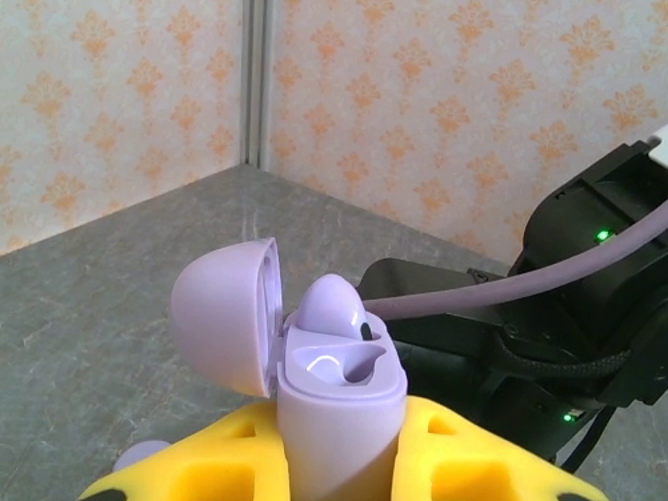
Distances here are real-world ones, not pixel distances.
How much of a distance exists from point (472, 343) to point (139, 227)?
1.868ft

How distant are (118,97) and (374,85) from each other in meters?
0.36

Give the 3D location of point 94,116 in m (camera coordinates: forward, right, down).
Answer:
(0.664, -0.308, -0.172)

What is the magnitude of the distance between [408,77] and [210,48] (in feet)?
1.00

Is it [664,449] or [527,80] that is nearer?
[664,449]

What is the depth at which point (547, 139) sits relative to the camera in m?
0.67

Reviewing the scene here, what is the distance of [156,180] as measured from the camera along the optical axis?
0.79 m

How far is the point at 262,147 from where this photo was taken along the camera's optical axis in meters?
0.92

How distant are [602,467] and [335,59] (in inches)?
24.74

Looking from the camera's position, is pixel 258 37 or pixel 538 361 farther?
pixel 258 37

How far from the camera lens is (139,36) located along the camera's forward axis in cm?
67.7

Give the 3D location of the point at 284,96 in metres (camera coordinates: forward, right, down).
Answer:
(0.868, -0.082, -0.257)

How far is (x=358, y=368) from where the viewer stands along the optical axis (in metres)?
0.09

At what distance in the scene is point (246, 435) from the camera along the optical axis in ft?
0.26

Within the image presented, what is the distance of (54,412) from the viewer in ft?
1.38

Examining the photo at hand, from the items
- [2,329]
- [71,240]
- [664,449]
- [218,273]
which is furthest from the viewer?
[71,240]

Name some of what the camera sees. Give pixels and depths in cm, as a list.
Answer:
- lavender charging case (336, 453): 7.4 cm

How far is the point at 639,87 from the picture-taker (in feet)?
1.94
